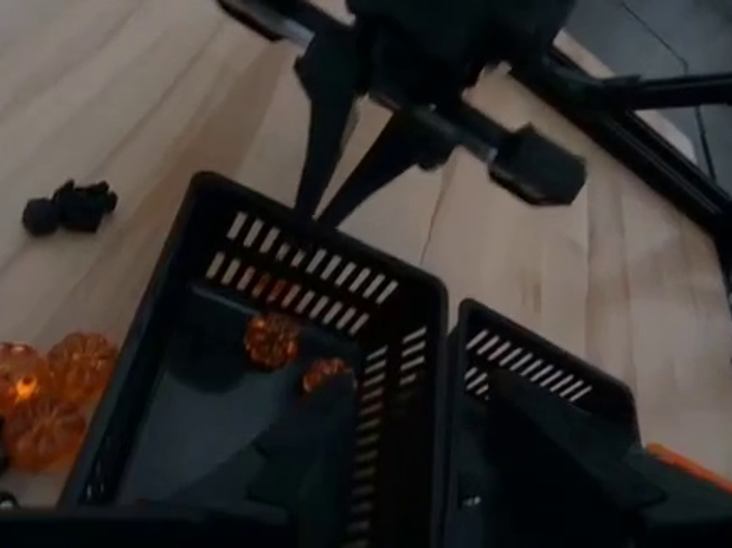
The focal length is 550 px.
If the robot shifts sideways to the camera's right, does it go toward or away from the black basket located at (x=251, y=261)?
Away from.
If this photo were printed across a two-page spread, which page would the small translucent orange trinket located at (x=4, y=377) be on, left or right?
Left.
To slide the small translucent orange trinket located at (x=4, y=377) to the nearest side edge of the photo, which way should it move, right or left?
Left.
